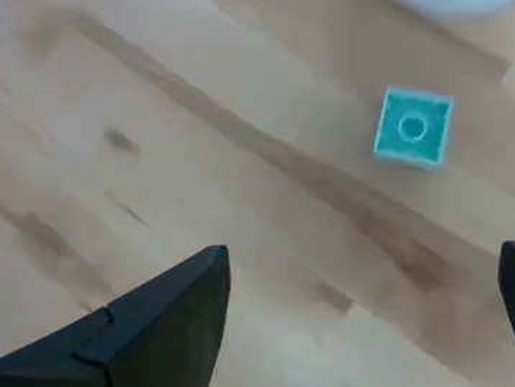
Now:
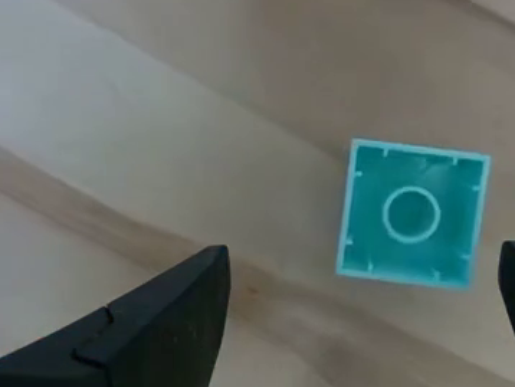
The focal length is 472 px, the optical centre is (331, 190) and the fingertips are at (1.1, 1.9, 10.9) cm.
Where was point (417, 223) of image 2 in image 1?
[415, 132]
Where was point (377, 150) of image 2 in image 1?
[397, 98]
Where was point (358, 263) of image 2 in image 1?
[385, 149]
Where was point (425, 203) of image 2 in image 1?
[419, 123]
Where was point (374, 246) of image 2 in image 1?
[394, 142]
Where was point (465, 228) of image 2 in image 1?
[439, 135]
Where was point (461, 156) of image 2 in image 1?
[438, 101]
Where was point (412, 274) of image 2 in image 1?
[413, 155]
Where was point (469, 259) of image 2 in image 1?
[440, 150]
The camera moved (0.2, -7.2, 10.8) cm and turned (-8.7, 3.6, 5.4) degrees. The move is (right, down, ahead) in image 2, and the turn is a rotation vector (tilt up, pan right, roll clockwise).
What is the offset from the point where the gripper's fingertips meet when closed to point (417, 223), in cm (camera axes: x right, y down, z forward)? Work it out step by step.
Match in image 1: (415, 132)
Lens distortion: small
Without the rotation = (415, 132) rotated by (8.7, -3.6, -5.4) degrees = (378, 52)
Shift in y = 52 - 223 = -171 px
Pixels from centre = 52 - 190 = -138 px
Depth = (focal length × move down - pixels from centre × move ahead) / shift = (472 × (-7.2) - (-138) × 10.8) / (-171) = (-3398.4 - (-1490.4)) / (-171) = -1908 / (-171) = 11.2 cm
Right of the camera = (x - centre x) × depth / focal length = (417 - 331) × 11.2 / 472 = 2.0 cm
Down from the camera = (y - centre y) × depth / focal length = (223 - 190) × 11.2 / 472 = 0.8 cm
Offset = (right, down, depth) - fingertips = (2.0, 0.8, 11.2) - (1.1, 1.9, 10.9) = (0.9, -1.1, 0.3) cm
Is that point where the fingertips would close? maybe
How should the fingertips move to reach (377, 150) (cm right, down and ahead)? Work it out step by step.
Match in image 1: (397, 98)
Lens distortion: small
Without the rotation = (397, 98) rotated by (8.7, -3.6, -5.4) degrees = (356, 17)
Shift in y = 17 - 150 = -133 px
Pixels from centre = 17 - 190 = -173 px
Depth = (focal length × move down - pixels from centre × move ahead) / shift = (472 × (-7.2) - (-173) × 10.8) / (-133) = (-3398.4 - (-1868.4)) / (-133) = -1530 / (-133) = 11.5 cm
Right of the camera = (x - centre x) × depth / focal length = (377 - 331) × 11.5 / 472 = 1.1 cm
Down from the camera = (y - centre y) × depth / focal length = (150 - 190) × 11.5 / 472 = -1.0 cm
Offset = (right, down, depth) - fingertips = (1.1, -1.0, 11.5) - (1.1, 1.9, 10.9) = (0.0, -2.9, 0.6) cm
Is that point where the fingertips would close? no
